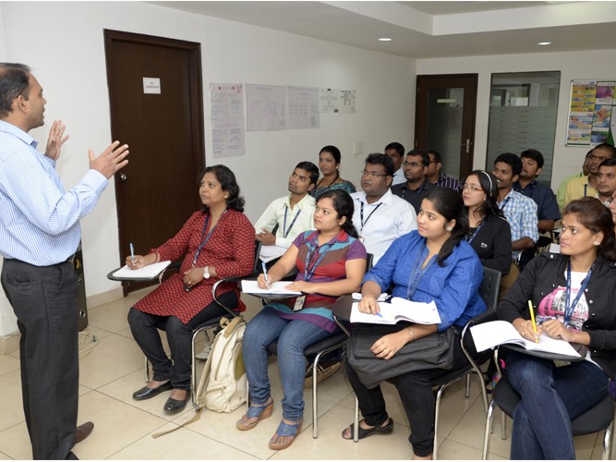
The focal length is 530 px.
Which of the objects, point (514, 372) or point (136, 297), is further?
point (136, 297)

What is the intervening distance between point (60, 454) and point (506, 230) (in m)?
2.48

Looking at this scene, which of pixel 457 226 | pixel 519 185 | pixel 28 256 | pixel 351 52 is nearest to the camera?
pixel 28 256

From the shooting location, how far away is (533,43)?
6.74 m

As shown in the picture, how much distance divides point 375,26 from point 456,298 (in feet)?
13.1

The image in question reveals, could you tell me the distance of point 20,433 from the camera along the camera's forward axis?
2648 mm

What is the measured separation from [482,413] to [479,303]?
27.2 inches

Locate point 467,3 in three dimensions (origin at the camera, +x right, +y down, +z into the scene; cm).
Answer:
(165, -235, 546)

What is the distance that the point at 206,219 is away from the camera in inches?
123

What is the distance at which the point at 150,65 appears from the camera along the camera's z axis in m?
4.62

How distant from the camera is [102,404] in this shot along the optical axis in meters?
2.92

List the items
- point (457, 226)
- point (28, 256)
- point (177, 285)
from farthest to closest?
point (177, 285), point (457, 226), point (28, 256)

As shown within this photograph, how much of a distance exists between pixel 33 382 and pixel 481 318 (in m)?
1.88

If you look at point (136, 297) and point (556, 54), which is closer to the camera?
point (136, 297)

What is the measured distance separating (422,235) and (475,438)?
1.03 meters

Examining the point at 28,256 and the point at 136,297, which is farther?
the point at 136,297

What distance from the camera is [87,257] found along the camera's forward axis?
14.1 ft

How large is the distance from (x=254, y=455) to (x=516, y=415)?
1.18 m

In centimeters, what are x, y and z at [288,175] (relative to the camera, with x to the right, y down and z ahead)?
(-22, -65, 613)

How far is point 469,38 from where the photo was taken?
6.36m

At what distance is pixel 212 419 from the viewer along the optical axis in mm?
2758

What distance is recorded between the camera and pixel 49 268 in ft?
7.00

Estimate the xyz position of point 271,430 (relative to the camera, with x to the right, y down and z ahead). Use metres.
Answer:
(-0.18, 0.99, 2.65)
